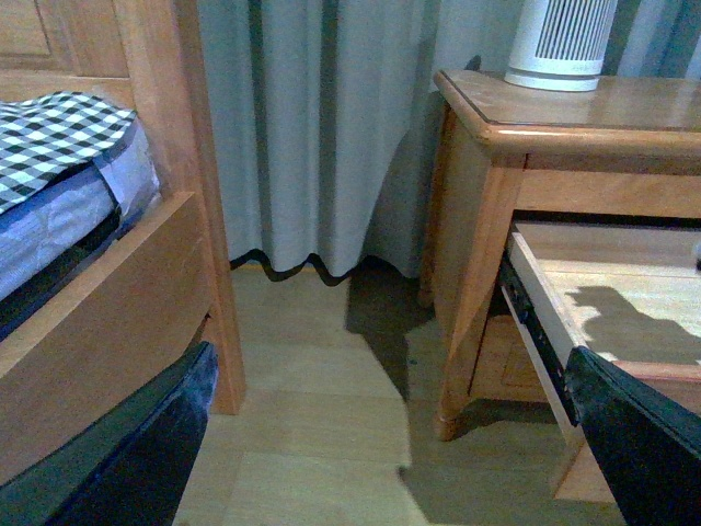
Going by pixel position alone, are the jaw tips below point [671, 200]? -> yes
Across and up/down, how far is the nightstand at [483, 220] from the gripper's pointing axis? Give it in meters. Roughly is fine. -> right by 0.14 m / down by 0.12 m
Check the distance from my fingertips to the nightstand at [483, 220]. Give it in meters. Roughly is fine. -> 0.40 m
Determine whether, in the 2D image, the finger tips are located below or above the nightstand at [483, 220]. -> below
